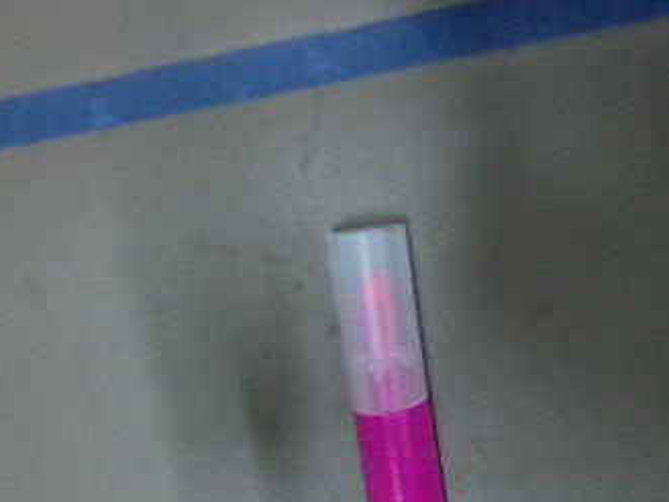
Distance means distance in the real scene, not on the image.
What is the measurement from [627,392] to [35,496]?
0.417 ft

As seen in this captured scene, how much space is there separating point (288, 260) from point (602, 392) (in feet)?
0.226

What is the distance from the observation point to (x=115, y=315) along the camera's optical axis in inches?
7.86

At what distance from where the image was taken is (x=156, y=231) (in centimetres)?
19.7

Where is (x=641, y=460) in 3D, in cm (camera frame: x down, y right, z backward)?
(4.2, 6.2, -18.5)

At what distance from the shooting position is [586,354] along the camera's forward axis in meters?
0.185

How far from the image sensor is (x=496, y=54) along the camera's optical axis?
7.19 inches

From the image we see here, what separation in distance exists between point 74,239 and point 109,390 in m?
0.032

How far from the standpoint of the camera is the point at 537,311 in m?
0.186

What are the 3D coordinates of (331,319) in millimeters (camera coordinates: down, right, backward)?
(14, -1, -193)

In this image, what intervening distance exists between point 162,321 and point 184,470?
0.032 metres

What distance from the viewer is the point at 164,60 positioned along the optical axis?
0.193 m

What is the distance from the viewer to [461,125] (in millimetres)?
185

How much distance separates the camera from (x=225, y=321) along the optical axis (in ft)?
0.645

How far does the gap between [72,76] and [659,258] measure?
0.122 meters

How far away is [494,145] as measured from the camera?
184 mm

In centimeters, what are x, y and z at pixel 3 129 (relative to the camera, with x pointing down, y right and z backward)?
(-2.4, -6.7, -19.9)

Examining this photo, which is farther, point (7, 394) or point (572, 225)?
point (7, 394)
